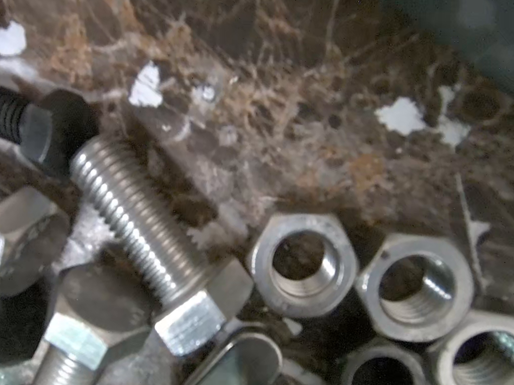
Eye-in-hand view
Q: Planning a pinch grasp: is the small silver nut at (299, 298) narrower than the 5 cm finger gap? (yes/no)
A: yes
